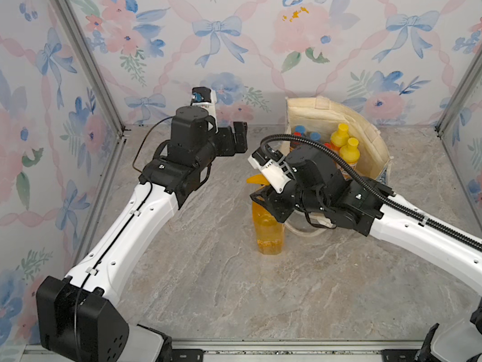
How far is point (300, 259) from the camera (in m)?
0.925
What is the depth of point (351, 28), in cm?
98.6
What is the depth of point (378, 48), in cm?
103.7
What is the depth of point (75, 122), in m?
1.005
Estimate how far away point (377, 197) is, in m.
0.514
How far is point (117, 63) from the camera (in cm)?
106.4
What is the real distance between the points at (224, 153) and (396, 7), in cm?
65.3
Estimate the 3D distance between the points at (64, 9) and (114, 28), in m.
0.128
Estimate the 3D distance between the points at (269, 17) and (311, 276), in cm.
72.5
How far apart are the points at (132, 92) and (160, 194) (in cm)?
74.8
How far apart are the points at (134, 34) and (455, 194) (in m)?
1.090
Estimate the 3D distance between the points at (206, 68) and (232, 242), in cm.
55.3
